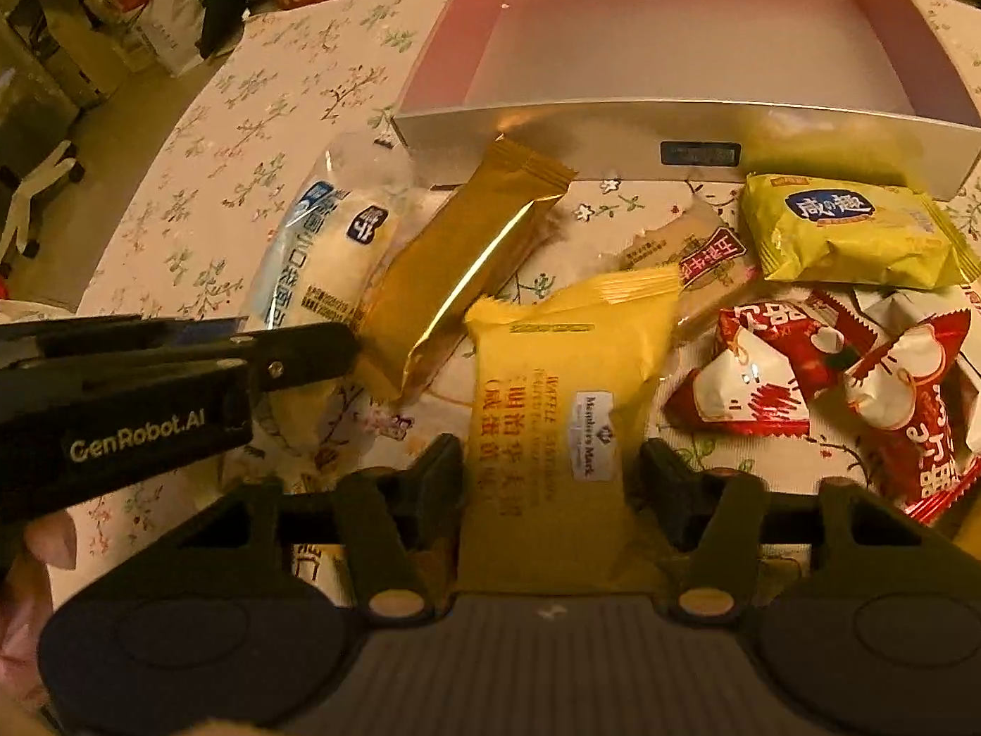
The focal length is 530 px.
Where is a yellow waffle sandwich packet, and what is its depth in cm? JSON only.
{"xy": [567, 370], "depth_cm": 13.4}
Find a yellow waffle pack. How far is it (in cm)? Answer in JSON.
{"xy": [814, 229], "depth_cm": 15.5}
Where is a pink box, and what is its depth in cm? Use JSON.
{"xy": [626, 48], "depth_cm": 26.5}
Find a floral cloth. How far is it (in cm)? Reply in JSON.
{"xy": [313, 74], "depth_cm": 33.4}
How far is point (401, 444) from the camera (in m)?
0.19
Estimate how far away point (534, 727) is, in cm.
3.8
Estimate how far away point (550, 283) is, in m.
0.20
